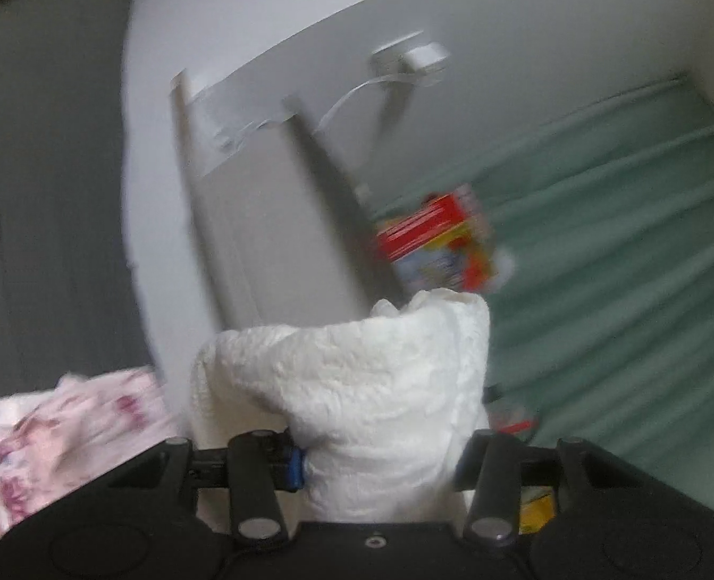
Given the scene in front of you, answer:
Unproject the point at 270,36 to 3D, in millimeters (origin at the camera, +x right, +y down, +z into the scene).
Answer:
(-143, -411, 533)

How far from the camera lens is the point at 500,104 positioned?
2.688 ft

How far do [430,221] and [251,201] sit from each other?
414mm

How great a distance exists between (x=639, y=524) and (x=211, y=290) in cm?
40.8

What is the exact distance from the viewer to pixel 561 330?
857 millimetres

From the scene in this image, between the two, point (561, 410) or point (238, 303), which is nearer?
point (238, 303)

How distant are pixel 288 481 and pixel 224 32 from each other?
2.471 ft

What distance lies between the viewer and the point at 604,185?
88.9 cm

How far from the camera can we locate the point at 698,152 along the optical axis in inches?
31.10

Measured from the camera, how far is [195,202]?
463 millimetres

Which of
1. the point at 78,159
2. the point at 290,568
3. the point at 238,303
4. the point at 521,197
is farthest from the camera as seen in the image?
the point at 521,197

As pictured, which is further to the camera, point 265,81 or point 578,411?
point 578,411

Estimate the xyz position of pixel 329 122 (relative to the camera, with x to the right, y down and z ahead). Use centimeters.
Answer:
(-5.4, -32.0, 70.5)

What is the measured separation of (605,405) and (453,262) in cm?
53.8

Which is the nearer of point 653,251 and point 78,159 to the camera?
point 78,159

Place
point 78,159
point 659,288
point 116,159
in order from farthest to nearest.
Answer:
point 659,288, point 116,159, point 78,159

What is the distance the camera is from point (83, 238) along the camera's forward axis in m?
0.39

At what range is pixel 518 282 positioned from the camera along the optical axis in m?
0.90

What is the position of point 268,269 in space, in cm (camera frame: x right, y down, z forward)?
(-8.0, -1.9, 35.5)

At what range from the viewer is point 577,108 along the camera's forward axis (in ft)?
2.97

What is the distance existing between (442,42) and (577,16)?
13.53 inches

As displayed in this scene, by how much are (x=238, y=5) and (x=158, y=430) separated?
0.76 metres

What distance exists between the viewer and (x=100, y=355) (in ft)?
1.12
